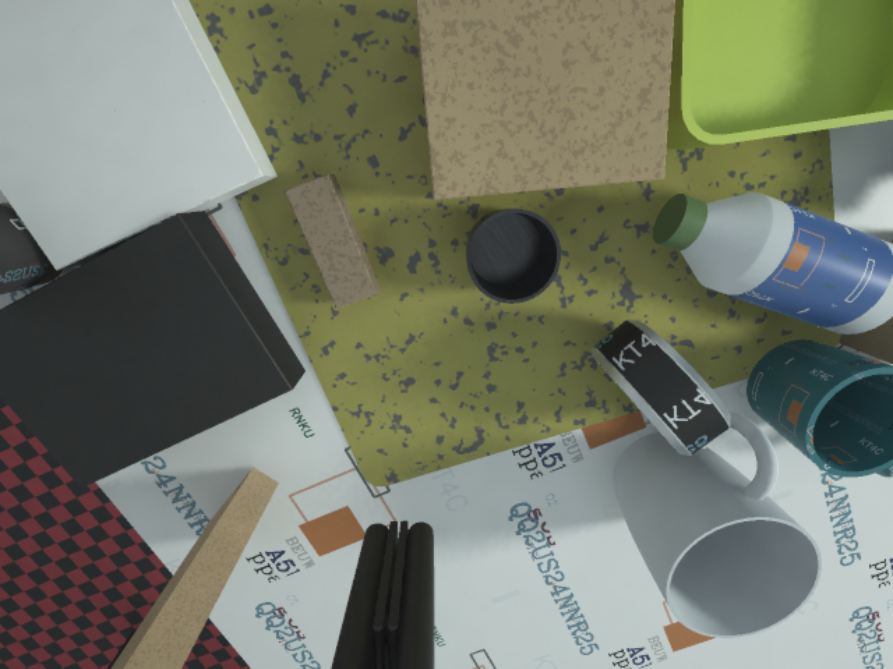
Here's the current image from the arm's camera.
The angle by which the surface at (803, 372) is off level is 86 degrees.
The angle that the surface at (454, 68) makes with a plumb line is 90 degrees.
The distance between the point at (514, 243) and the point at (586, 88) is 10 centimeters.
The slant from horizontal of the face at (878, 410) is 86 degrees.
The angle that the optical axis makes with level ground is 72 degrees.
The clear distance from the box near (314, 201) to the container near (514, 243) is 6 centimeters.
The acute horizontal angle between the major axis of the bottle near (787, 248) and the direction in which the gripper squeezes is 19 degrees.
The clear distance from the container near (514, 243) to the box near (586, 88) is 1 centimeter.
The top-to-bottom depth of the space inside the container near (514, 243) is 3 centimeters.
